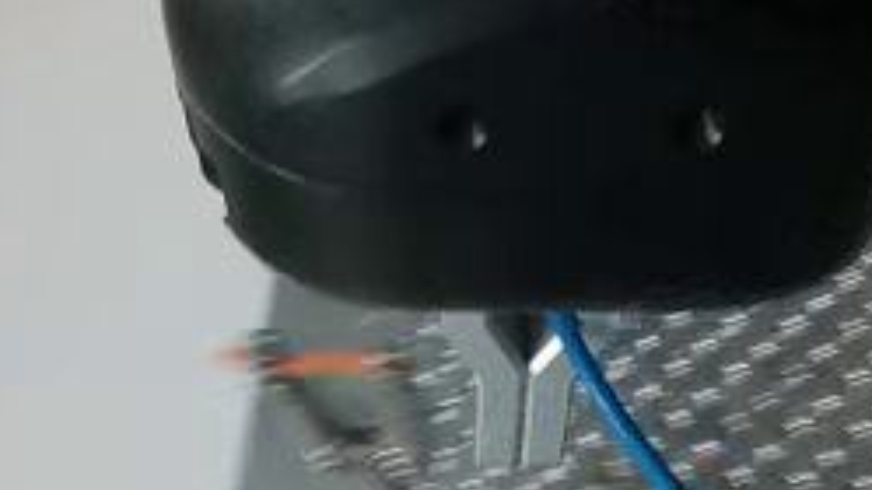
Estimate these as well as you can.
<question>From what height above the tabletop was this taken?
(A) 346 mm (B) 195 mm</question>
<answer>A</answer>
